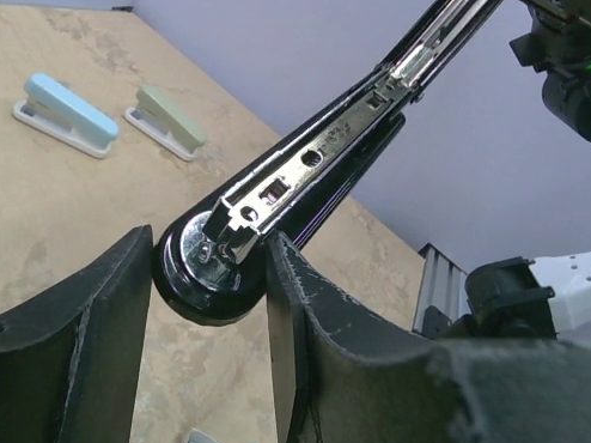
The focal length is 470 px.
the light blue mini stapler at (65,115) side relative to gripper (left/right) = left
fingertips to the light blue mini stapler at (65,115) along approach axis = 279 millimeters
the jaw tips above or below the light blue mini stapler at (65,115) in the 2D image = below
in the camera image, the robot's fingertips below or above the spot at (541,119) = below
